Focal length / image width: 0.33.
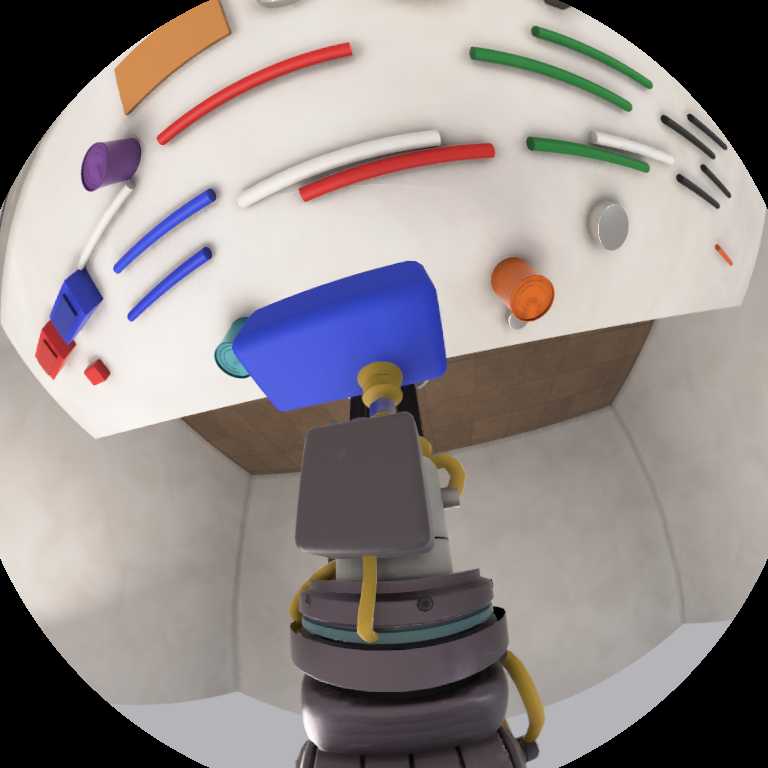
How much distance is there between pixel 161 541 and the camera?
1.204 m

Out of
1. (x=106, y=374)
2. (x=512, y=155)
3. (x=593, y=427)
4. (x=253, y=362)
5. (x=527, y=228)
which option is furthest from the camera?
(x=593, y=427)

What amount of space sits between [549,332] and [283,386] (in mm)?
401

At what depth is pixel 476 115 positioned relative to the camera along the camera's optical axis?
0.140 m

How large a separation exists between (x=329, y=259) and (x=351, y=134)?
146 millimetres

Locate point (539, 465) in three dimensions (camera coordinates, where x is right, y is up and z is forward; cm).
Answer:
(147.3, -77.2, 201.3)

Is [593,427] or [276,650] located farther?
[593,427]

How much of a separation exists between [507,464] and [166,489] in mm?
3087

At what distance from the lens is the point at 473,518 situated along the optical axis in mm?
1886

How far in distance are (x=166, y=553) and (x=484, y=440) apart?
10.161 ft

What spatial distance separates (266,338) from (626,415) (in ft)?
10.542

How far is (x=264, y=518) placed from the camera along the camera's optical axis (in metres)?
2.285

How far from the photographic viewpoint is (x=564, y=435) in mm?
2115

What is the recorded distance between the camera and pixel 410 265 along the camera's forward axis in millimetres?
116

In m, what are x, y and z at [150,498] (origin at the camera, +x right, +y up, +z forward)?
(-1.870, -0.917, 1.271)

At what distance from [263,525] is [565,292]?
299.0 cm

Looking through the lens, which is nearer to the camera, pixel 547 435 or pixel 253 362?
pixel 253 362

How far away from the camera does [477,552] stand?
5.496ft

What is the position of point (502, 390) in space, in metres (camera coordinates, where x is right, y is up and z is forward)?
(0.893, -0.049, 1.775)

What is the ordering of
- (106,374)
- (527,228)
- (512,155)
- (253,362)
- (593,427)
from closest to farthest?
(253,362) → (512,155) → (527,228) → (106,374) → (593,427)

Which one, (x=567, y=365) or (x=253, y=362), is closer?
(x=253, y=362)

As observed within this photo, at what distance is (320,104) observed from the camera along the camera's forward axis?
0.429 feet

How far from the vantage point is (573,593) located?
1134 millimetres
